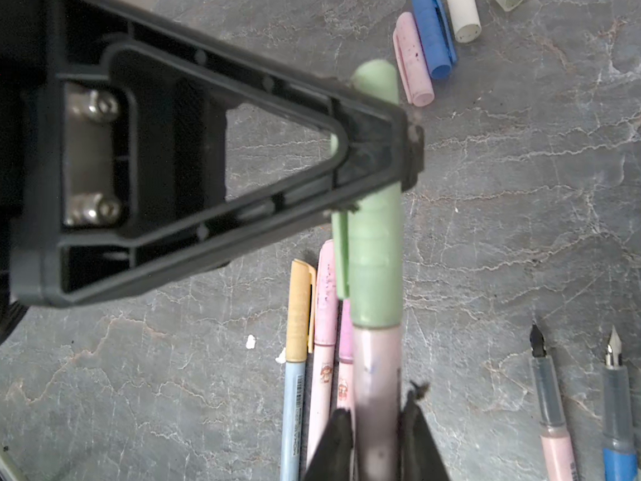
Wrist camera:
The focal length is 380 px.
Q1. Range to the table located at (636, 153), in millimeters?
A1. approx. 155 mm

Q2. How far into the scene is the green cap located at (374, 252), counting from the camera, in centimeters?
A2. approx. 8.6 cm

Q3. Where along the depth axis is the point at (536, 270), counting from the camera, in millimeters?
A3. approx. 174 mm

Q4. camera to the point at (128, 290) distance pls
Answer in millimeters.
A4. approx. 92 mm

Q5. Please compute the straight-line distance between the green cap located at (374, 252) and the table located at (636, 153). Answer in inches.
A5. approx. 6.1 in

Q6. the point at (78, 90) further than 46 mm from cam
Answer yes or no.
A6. yes

